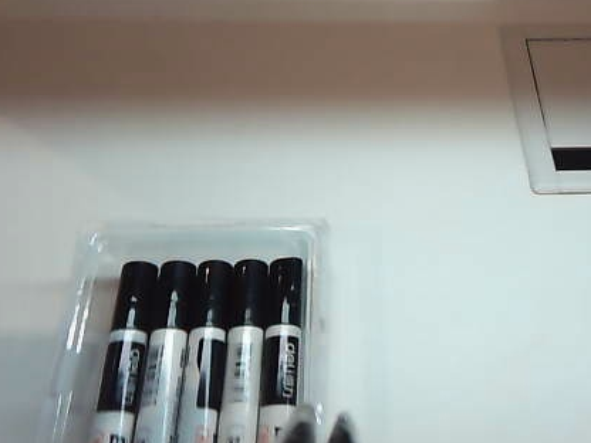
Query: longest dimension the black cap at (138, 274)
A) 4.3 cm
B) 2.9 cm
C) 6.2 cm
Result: B
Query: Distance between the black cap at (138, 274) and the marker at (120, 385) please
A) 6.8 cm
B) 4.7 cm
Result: B
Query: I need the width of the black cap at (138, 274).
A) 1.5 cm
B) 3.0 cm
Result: A
